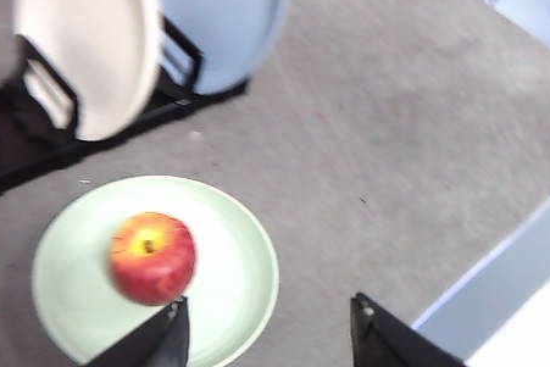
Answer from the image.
How far laterally do the gripper fingers have to travel to be aligned with the apple?
A: 9 centimetres to the right
B: 9 centimetres to the left
Answer:
B
From the tips of the fingers, how far forward along the approach axis is the plate at (84, 313)?
A: 27 centimetres
B: 17 centimetres
C: 11 centimetres
Answer:
A
How far forward along the approach axis does the apple sit relative to the gripper's fingertips?
A: 15 centimetres
B: 28 centimetres
C: 97 centimetres
D: 52 centimetres
Answer:
B
